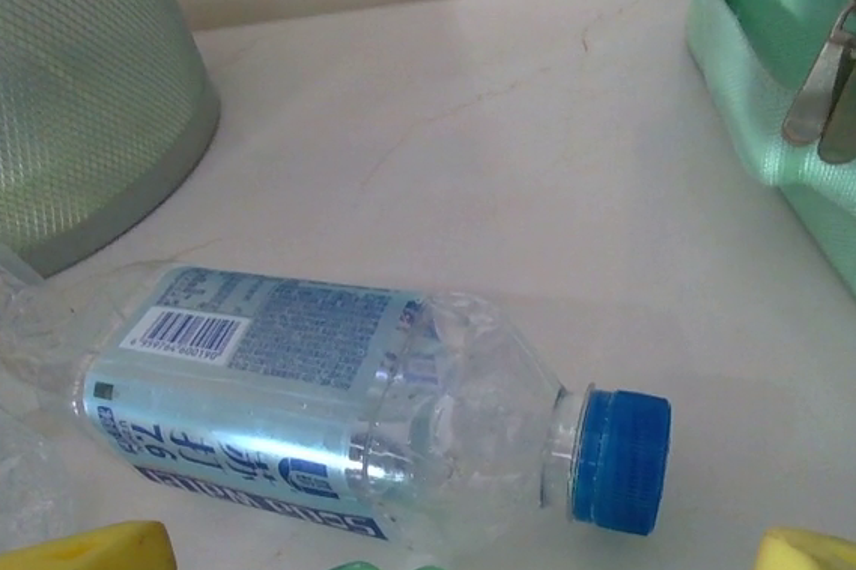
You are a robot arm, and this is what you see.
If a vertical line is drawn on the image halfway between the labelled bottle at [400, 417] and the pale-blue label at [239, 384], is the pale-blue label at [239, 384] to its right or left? left
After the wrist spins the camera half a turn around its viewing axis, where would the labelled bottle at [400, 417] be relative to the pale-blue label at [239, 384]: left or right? left
